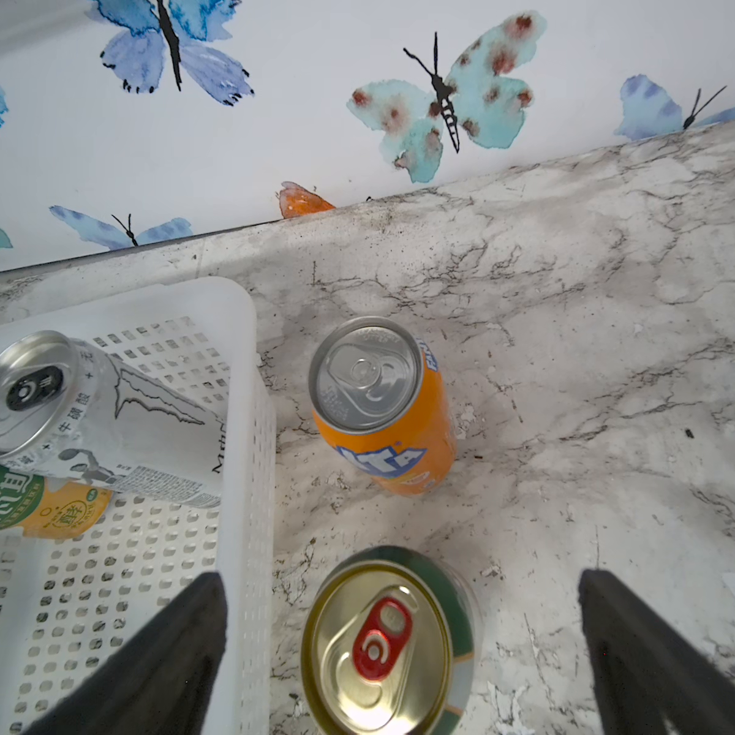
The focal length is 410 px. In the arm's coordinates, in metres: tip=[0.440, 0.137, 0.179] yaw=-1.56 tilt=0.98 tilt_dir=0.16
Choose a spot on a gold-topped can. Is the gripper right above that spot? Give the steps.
Gold-topped can: pixel (387, 652)
Going straight down, the gripper lands at: (428, 602)
Offset right in the picture ≈ -0.015 m
Offset up in the picture ≈ -0.014 m
Picture right, in the arm's axes = (cos(yaw), sin(yaw)) = (cos(-1.56), sin(-1.56)) = (0.011, -1.000)
Picture up, in the arm's axes = (-sin(yaw), cos(yaw)) = (1.000, 0.011)
Move = offset right × picture right + offset up × picture up = -0.015 × (0.011, -1.000) + (-0.014) × (1.000, 0.011) = (-0.014, 0.015) m
Goal = tip + move = (0.440, 0.137) + (-0.014, 0.015) = (0.426, 0.152) m
Length of the move = √((-0.014)² + 0.015²) = 0.021 m
Lined up (within 0.02 m)? 0.021 ≥ 0.02, so no
